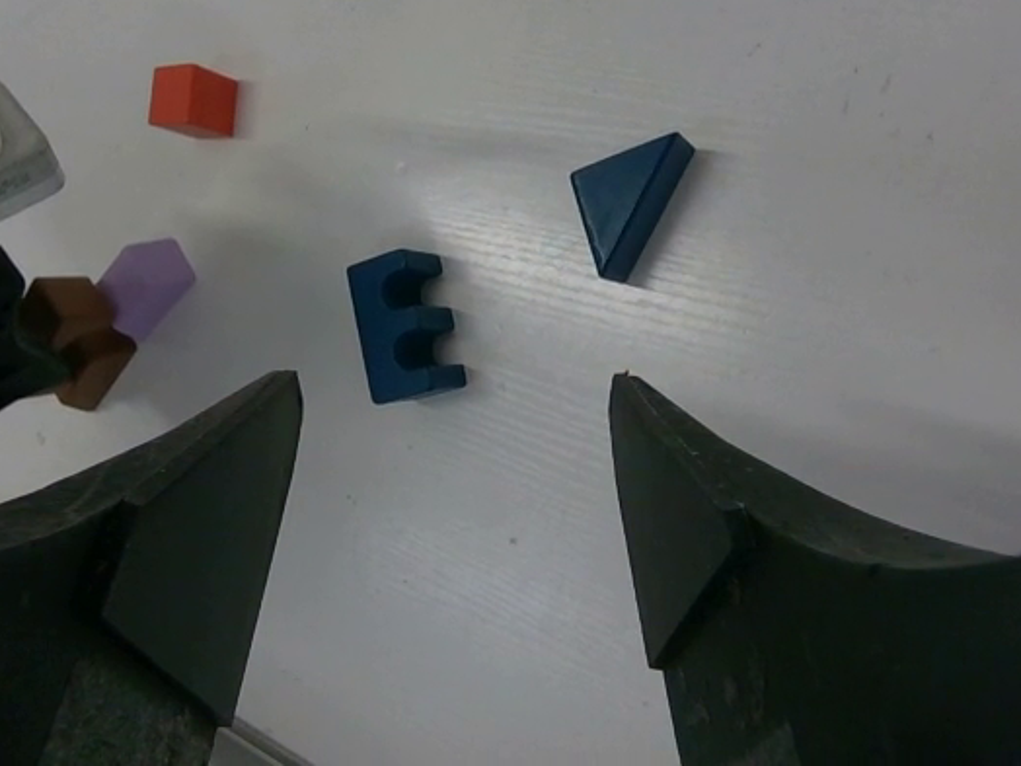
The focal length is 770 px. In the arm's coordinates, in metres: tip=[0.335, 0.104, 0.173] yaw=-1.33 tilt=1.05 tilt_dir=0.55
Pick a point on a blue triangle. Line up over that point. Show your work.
Blue triangle: pixel (626, 190)
Where the gripper would land: (660, 381)
Gap right in the picture ≈ -0.003 m
Gap up in the picture ≈ 0.067 m
Picture right, in the arm's axes = (cos(yaw), sin(yaw)) = (cos(-1.33), sin(-1.33)) = (0.238, -0.971)
Picture up, in the arm's axes = (-sin(yaw), cos(yaw)) = (0.971, 0.238)
Move = gap right · picture right + gap up · picture up = -0.003 · (0.238, -0.971) + 0.067 · (0.971, 0.238) = (0.064, 0.019) m
New position = tip + move = (0.335, 0.104) + (0.064, 0.019) = (0.399, 0.123) m
Length of the move = √(0.064² + 0.019²) = 0.067 m
Lined up before moving (within 0.02 m)? 0.067 ≥ 0.02, so no
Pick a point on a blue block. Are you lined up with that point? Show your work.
Blue block: pixel (400, 328)
Where the gripper would land: (660, 381)
Gap right in the picture ≈ -0.096 m
Gap up in the picture ≈ 0.020 m
Picture right, in the arm's axes = (cos(yaw), sin(yaw)) = (cos(-1.33), sin(-1.33)) = (0.238, -0.971)
Picture up, in the arm's axes = (-sin(yaw), cos(yaw)) = (0.971, 0.238)
Move = gap right · picture right + gap up · picture up = -0.096 · (0.238, -0.971) + 0.020 · (0.971, 0.238) = (-0.003, 0.098) m
New position = tip + move = (0.335, 0.104) + (-0.003, 0.098) = (0.332, 0.202) m
Length of the move = √((-0.003)² + 0.098²) = 0.098 m
Lined up (within 0.02 m)? 0.098 ≥ 0.02, so no
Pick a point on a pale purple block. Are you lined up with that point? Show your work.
Pale purple block: pixel (149, 277)
Where the gripper would land: (660, 381)
Gap right in the picture ≈ -0.252 m
Gap up in the picture ≈ 0.050 m
Picture right, in the arm's axes = (cos(yaw), sin(yaw)) = (cos(-1.33), sin(-1.33)) = (0.238, -0.971)
Picture up, in the arm's axes = (-sin(yaw), cos(yaw)) = (0.971, 0.238)
Move = gap right · picture right + gap up · picture up = -0.252 · (0.238, -0.971) + 0.050 · (0.971, 0.238) = (-0.011, 0.257) m
New position = tip + move = (0.335, 0.104) + (-0.011, 0.257) = (0.324, 0.361) m
Length of the move = √((-0.011)² + 0.257²) = 0.257 m
Lined up (within 0.02 m)? 0.257 ≥ 0.02, so no
